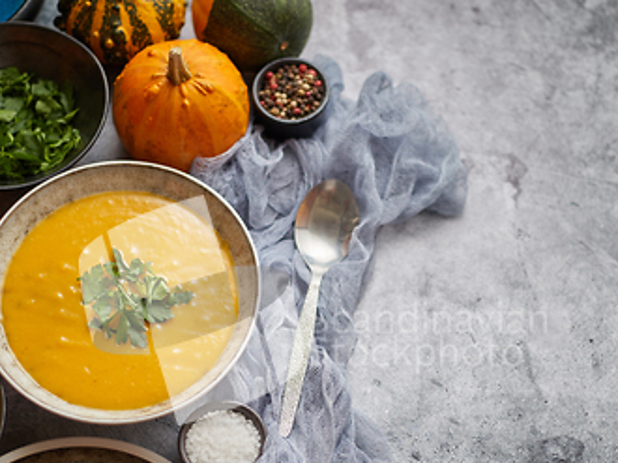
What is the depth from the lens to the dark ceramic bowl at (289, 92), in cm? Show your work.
Edges: (289, 57), (289, 138)
Actual size across the line of sight ≈ 7.0 cm
Size in pixels = 138 − 57 = 81 px
Focal length ≈ 1170 px
Distance = focal length × actual size / size in pixels = 1170 × 7.0 / 81 = 101.1 cm
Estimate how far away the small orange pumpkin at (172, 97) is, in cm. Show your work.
Edges: (113, 105), (249, 105)
Actual size across the line of sight ≈ 11.4 cm
Size in pixels = 249 − 113 = 136 px
Distance = focal length × actual size / size in pixels = 1170 × 11.4 / 136 = 98.1 cm
